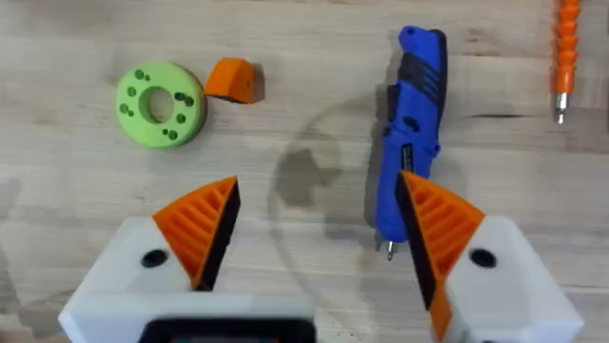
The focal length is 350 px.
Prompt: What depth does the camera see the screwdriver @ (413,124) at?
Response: 31.8cm.

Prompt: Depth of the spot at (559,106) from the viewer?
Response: Close to 33.9cm.

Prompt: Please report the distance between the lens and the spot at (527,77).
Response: I'd estimate 34.5cm.

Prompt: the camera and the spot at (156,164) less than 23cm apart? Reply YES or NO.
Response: NO.

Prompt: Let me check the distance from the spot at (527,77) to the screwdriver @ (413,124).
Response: ~13.4cm

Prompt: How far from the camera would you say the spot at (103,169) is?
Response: The depth is 38.4cm.

